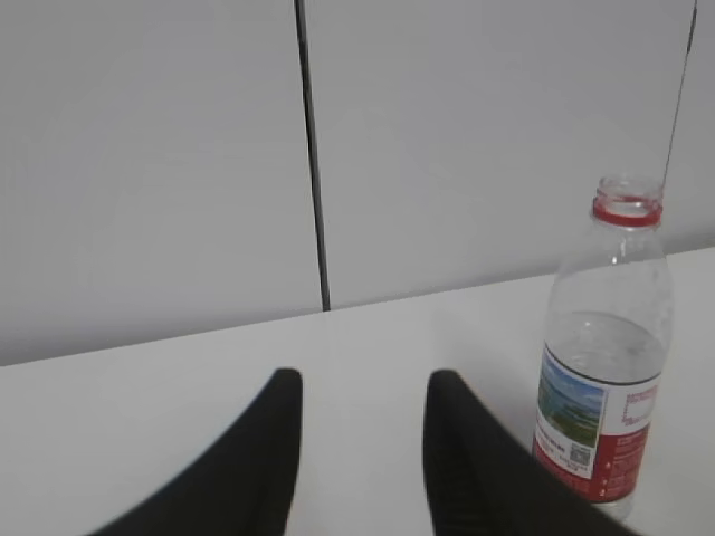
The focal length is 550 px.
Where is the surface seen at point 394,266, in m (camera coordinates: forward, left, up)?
(0.596, -0.041, -0.018)

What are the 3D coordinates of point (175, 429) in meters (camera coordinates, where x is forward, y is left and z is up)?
(0.432, 0.142, -0.141)

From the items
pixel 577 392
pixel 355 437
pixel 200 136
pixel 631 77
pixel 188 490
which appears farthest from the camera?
pixel 631 77

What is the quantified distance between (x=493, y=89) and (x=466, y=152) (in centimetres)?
6.4

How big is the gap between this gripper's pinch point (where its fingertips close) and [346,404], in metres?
0.341

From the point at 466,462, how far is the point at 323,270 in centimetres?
50.0

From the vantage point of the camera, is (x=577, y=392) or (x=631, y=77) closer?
(x=577, y=392)

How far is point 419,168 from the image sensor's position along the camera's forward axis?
0.552 meters

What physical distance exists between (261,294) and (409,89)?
254 mm

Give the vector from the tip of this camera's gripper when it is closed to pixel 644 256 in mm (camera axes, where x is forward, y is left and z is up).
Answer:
(147, -136, 28)

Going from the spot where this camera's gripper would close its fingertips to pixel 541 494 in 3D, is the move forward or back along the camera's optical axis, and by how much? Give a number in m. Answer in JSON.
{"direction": "back", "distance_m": 0.045}

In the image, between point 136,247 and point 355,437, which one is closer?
point 355,437

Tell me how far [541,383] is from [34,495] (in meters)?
0.346

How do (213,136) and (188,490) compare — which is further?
(213,136)

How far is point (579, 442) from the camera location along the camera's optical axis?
0.984 ft

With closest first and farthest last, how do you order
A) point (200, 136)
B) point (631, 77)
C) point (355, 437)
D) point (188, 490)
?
1. point (188, 490)
2. point (355, 437)
3. point (200, 136)
4. point (631, 77)

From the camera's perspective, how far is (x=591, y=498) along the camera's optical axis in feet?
1.024

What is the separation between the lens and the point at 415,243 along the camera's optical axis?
59.0 centimetres

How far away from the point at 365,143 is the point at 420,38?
0.344ft

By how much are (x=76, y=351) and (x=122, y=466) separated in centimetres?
20.2

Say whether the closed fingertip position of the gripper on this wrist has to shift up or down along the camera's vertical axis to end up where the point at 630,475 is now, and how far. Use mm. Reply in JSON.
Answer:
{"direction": "down", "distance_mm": 94}

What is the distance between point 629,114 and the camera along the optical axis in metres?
0.586

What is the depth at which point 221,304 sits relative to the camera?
57.0 centimetres

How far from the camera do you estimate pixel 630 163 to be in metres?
0.614

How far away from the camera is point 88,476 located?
39.4 centimetres

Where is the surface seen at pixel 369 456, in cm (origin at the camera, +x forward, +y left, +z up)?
(39.6, -0.8, -14.8)

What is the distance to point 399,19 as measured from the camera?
48.5 centimetres
